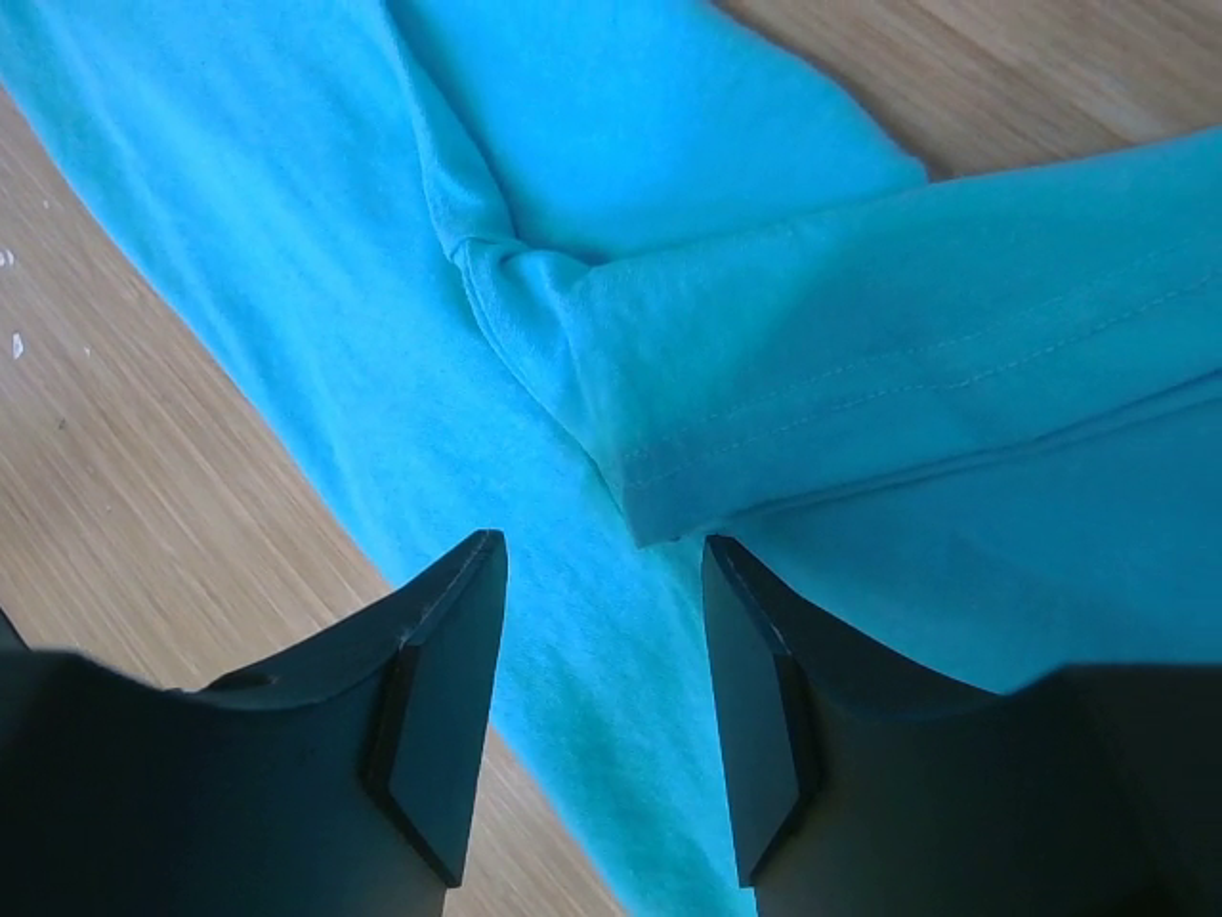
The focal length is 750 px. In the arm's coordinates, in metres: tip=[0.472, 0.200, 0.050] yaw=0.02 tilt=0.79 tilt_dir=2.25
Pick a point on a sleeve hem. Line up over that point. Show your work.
Sleeve hem: at (764, 430)
Going straight down, the gripper lands at: (625, 532)
Gap right in the picture ≈ 0.027 m
Gap up in the picture ≈ 0.024 m
Picture right, in the arm's axes = (cos(yaw), sin(yaw)) = (cos(0.02), sin(0.02)) = (1.000, 0.020)
Picture up, in the arm's axes = (-sin(yaw), cos(yaw)) = (-0.020, 1.000)
Move = gap right × picture right + gap up × picture up = 0.027 × (1.000, 0.020) + 0.024 × (-0.020, 1.000) = (0.027, 0.025) m
Target = tip + move = (0.472, 0.200) + (0.027, 0.025) = (0.499, 0.225) m
Distance to move = √(0.027² + 0.025²) = 0.037 m
Lined up before the move (within 0.02 m)? 0.037 ≥ 0.02, so no
